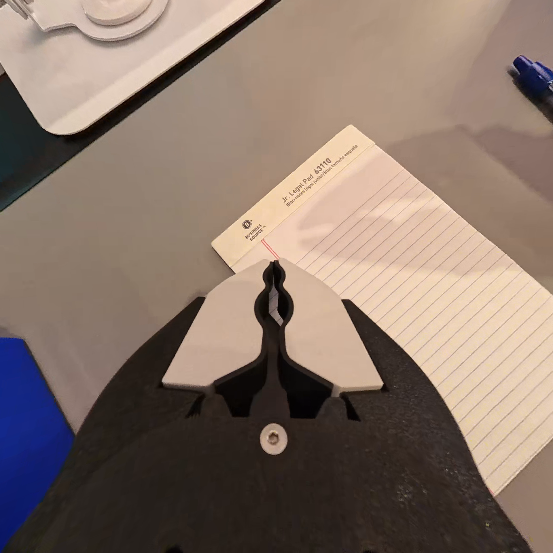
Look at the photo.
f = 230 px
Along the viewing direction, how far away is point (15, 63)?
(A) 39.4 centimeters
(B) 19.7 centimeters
(B) 19.7 centimeters

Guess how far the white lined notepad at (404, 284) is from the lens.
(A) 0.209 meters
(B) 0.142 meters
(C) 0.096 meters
(B) 0.142 meters

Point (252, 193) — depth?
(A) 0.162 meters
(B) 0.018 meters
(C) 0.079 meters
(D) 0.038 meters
(A) 0.162 meters

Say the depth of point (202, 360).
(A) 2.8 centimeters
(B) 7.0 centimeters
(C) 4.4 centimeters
(B) 7.0 centimeters

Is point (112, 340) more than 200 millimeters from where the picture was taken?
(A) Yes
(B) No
(B) No

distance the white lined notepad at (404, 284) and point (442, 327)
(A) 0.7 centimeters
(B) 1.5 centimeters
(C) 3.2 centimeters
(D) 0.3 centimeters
(C) 3.2 centimeters

